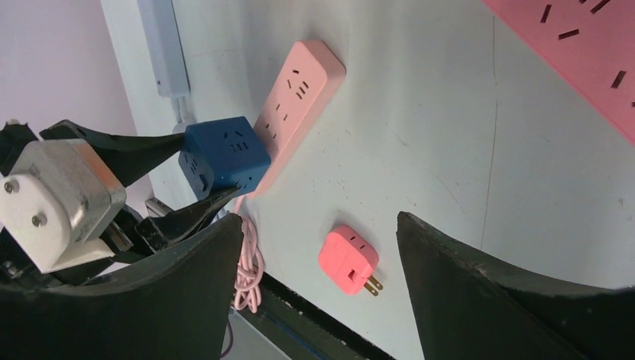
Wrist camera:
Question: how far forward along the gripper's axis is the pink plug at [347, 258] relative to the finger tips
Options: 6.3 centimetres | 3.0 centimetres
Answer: 6.3 centimetres

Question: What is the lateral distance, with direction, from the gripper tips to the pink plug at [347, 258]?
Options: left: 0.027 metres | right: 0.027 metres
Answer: right: 0.027 metres

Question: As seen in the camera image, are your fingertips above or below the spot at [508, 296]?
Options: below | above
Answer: above

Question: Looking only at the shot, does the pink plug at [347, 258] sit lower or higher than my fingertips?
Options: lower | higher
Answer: lower

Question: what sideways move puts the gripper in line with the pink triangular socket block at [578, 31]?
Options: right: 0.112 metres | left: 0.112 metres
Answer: right: 0.112 metres

